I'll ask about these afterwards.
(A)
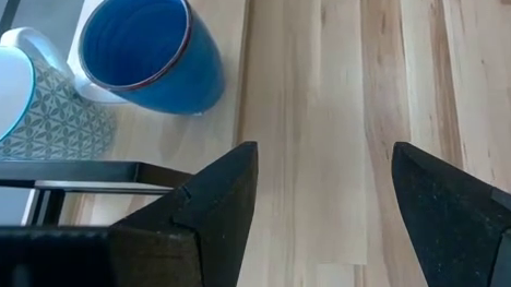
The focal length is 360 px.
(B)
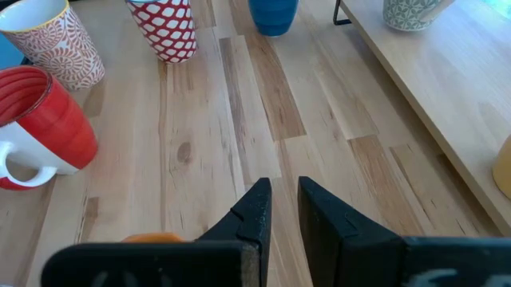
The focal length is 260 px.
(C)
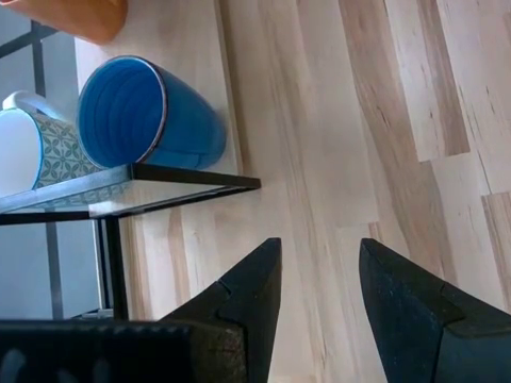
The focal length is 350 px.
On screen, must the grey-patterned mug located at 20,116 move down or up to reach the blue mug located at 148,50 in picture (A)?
up
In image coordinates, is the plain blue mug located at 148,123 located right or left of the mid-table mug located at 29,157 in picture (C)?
right
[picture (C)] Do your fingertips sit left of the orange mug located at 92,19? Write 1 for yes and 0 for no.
0
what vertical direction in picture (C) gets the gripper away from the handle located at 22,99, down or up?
down
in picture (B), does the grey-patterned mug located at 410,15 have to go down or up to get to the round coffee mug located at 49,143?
down
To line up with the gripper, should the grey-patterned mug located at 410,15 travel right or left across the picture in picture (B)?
left
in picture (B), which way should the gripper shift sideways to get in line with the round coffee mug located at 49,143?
left
